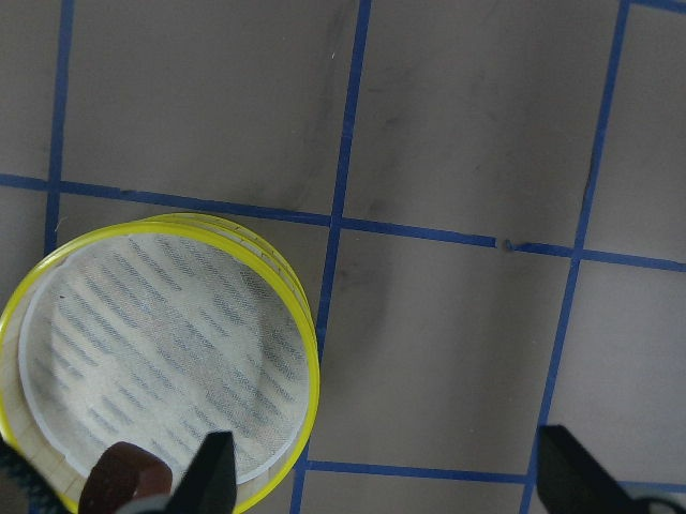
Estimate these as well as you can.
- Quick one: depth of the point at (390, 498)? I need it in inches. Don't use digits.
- Twenty inches.
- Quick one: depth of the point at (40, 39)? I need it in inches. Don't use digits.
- Sixteen inches.
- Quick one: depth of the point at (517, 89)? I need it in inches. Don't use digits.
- Eighteen inches.
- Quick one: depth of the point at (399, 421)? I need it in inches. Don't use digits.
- Nineteen inches.
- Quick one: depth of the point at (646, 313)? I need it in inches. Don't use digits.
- Twenty inches.
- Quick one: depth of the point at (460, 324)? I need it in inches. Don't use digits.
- Nineteen inches.
